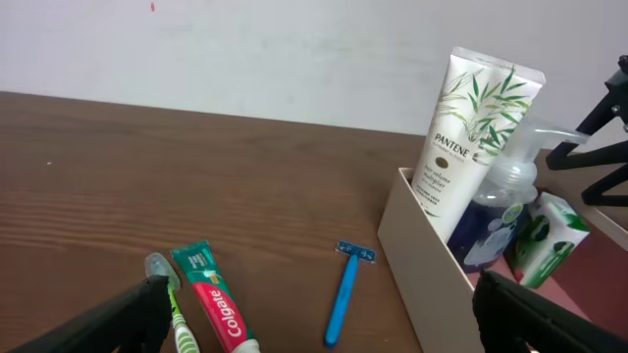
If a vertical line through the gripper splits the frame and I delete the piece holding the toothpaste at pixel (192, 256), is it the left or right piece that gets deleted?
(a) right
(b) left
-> b
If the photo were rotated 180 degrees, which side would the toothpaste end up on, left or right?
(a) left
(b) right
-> b
